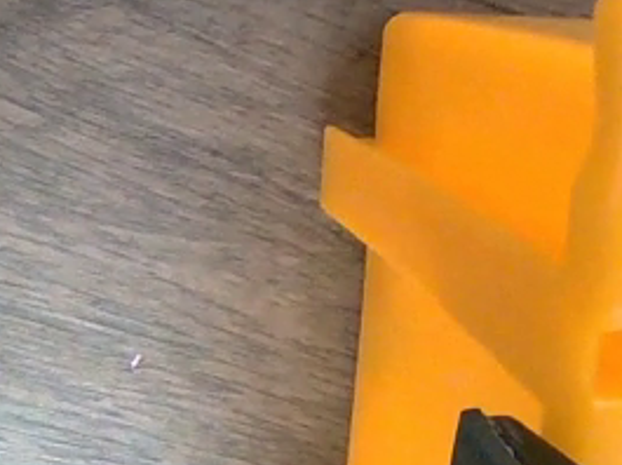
Please report how much more distance separates the camera from the spot at pixel (181, 393) than from the end bin at pixel (477, 271).
(1) 0.033 m (2) 0.078 m (3) 0.022 m (4) 0.051 m
Answer: (4)
farther from camera: the spot at pixel (146, 294) than the spot at pixel (449, 158)?
(1) No (2) Yes
Answer: (2)
What's the distance from my viewpoint to the spot at pixel (111, 315)?
(1) 0.158 m (2) 0.072 m
Answer: (1)
What's the depth of the spot at pixel (487, 334) in this frame?
(1) 0.113 m (2) 0.044 m (3) 0.071 m (4) 0.180 m
Answer: (1)
Q: distance between the spot at pixel (111, 315) and the end bin at pixel (477, 271)?
(1) 0.032 m (2) 0.070 m
Answer: (2)
Give the depth of the spot at pixel (116, 3) relative to the camera.
(1) 0.142 m (2) 0.255 m
Answer: (1)
How far away from the viewer does the spot at pixel (24, 219) sit?
(1) 0.148 m (2) 0.071 m
Answer: (1)
